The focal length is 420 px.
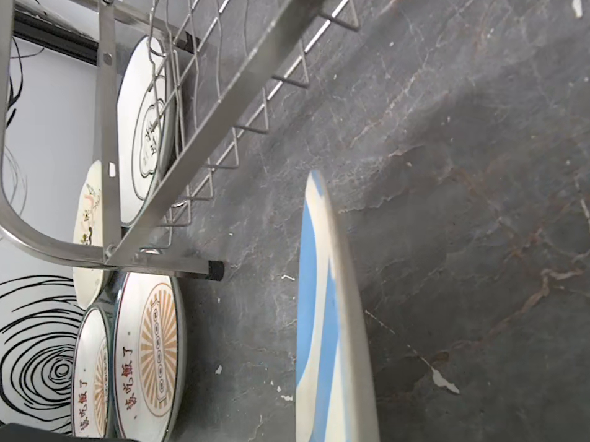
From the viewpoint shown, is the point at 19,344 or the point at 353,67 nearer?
the point at 353,67

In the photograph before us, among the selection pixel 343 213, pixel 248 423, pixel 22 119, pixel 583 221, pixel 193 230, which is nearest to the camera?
pixel 583 221

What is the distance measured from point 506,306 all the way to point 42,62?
0.939m

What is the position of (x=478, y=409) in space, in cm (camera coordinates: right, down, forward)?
(7.6, 7.4, 15.4)

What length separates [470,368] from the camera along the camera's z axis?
161mm

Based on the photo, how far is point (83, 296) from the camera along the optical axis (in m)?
0.662

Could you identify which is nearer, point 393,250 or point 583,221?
point 583,221

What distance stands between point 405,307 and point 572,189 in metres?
0.090

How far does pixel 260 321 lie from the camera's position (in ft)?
0.989

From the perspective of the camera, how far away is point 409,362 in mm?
188

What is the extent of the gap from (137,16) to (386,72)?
0.291 meters

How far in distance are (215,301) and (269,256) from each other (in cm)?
8.6

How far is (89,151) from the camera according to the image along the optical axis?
0.884 metres

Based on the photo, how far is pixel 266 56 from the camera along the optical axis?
17.0 centimetres

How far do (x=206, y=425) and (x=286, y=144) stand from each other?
225 millimetres

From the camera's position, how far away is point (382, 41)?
237mm

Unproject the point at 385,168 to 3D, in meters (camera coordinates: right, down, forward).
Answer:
(0.049, -0.026, 0.221)

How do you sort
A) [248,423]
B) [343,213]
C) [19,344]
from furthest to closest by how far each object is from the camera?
[19,344]
[248,423]
[343,213]

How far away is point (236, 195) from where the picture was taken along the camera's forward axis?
356mm

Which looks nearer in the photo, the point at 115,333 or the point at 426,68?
the point at 426,68

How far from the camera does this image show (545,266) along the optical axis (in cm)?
14.2

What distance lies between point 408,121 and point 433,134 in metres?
0.019

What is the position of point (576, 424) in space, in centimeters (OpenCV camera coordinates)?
(9.8, 6.7, 12.3)
